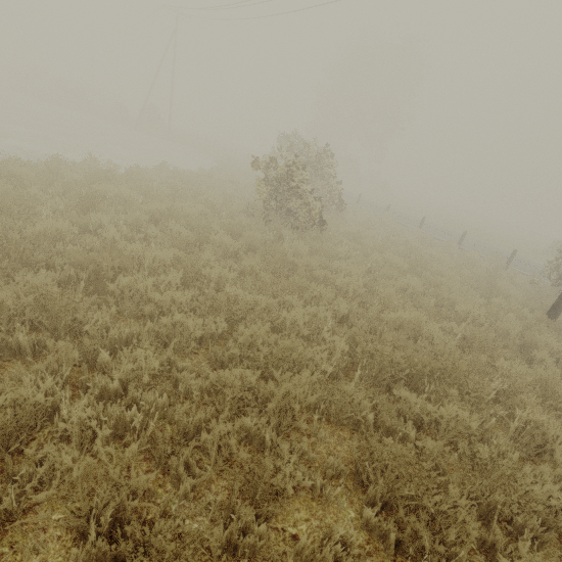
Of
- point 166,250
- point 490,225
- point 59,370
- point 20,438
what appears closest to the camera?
point 20,438

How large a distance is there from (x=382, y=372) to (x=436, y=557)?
7.73 feet

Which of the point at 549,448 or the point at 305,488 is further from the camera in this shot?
the point at 549,448

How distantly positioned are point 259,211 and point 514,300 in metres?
8.74

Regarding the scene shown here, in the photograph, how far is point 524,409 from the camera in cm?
451

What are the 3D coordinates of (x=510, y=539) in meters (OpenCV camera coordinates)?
(2.28, 2.57, 3.29)

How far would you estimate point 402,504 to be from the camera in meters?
3.03

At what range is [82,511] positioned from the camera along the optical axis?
2277 millimetres

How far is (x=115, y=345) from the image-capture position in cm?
369

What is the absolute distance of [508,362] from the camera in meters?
5.82

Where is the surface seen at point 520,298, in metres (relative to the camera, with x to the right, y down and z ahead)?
(7.87, 0.59, 10.96)

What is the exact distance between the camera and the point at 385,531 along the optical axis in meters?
2.84

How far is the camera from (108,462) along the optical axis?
7.44 feet

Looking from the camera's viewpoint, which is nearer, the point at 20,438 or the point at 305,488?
the point at 20,438

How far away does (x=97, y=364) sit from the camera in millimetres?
3573

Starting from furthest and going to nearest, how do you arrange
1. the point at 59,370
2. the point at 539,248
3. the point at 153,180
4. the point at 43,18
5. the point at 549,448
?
1. the point at 43,18
2. the point at 539,248
3. the point at 153,180
4. the point at 549,448
5. the point at 59,370

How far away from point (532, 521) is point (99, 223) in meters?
8.28

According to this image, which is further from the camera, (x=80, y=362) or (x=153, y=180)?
(x=153, y=180)

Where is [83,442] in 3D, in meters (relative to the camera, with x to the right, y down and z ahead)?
(-1.73, 1.42, 2.80)

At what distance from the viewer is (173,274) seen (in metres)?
5.24
